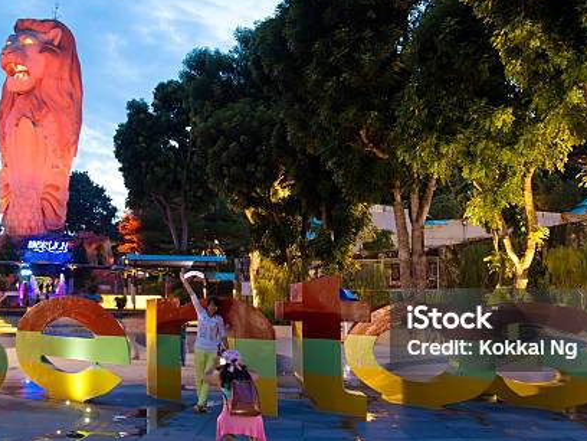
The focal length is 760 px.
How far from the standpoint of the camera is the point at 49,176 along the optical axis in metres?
57.3

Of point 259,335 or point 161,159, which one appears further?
point 161,159

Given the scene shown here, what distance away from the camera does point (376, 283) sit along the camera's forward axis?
33.5 m

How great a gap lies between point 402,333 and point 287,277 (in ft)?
30.4

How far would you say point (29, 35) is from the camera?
57084 mm

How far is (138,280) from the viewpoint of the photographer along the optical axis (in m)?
63.8

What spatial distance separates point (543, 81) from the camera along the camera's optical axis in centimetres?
1362

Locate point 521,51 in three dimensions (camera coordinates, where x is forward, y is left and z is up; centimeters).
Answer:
(1353, -408, 302)

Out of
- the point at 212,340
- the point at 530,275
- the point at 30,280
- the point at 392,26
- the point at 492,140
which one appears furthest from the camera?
the point at 30,280

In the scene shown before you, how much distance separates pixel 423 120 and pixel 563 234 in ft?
57.8

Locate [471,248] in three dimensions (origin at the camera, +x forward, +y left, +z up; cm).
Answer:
(3428, -807, -127)

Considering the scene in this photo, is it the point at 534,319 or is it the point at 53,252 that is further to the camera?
the point at 53,252

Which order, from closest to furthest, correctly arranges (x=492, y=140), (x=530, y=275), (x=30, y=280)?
(x=492, y=140) < (x=530, y=275) < (x=30, y=280)

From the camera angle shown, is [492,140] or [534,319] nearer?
[534,319]

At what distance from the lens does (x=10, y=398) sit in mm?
12087

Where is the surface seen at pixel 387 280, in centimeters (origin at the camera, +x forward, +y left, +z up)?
(3948, -492, -312)

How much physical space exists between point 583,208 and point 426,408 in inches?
1582

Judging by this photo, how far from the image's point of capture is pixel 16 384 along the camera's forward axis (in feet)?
46.1

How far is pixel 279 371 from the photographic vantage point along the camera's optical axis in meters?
17.4

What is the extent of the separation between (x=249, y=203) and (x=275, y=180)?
1.94 metres

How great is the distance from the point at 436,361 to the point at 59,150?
45.3 meters

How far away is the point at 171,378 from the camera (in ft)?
39.1

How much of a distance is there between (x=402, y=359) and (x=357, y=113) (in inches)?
258
